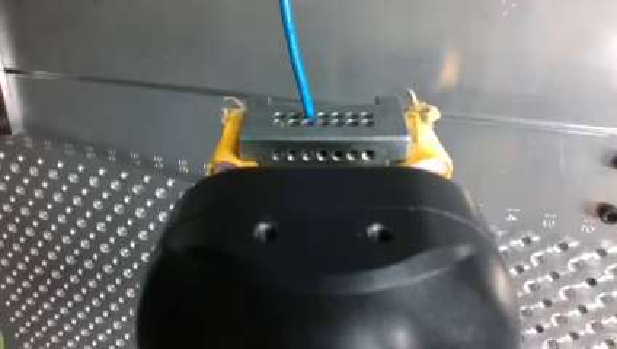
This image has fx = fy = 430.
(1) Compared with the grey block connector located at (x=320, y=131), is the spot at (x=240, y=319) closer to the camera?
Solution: yes
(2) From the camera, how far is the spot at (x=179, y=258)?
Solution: 76 mm
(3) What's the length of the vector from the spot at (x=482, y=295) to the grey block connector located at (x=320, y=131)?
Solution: 65 mm
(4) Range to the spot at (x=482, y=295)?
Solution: 75 mm
